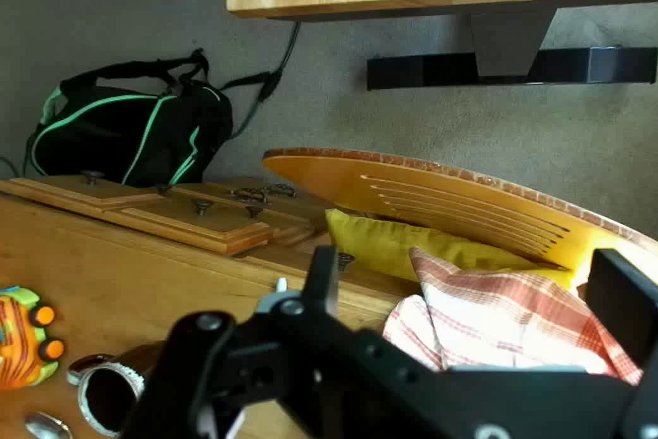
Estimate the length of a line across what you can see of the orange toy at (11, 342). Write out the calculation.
Real size ≈ 11.3 cm
Edge pixels: (0, 290), (21, 387)
Apparent size = √((21 - 0)² + (387 - 290)²) = 99 px
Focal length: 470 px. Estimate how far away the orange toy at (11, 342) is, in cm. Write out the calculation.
Distance = focal length · real size / apparent size = 470 · 11.3 / 99 = 53.6 cm
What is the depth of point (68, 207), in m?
0.596
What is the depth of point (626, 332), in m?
0.135
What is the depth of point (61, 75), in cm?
141.9
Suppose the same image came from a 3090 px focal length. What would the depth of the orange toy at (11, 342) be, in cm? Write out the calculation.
Distance = focal length · real size / apparent size = 3090 · 11.3 / 99 = 352.7 cm
